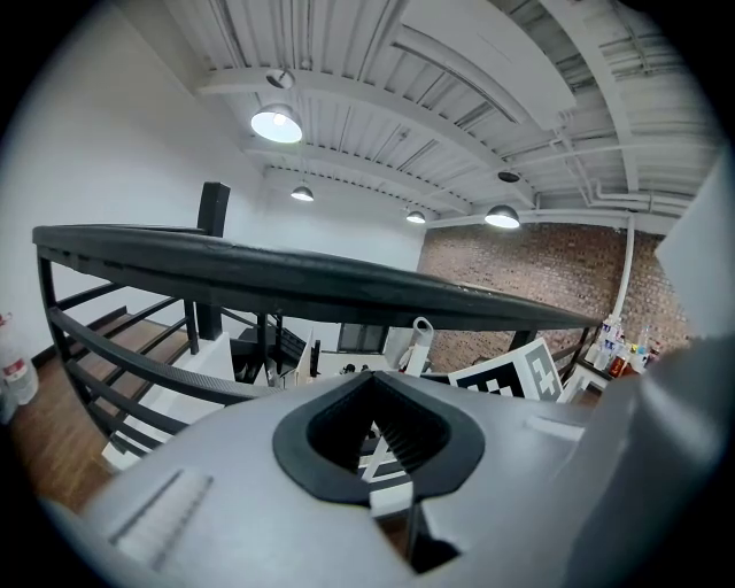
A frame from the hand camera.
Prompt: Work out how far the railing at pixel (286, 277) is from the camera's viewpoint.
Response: around 17 cm

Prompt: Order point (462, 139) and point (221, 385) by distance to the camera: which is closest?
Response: point (221, 385)

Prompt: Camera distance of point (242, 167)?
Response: around 272 cm

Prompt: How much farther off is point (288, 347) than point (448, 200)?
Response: around 66 cm

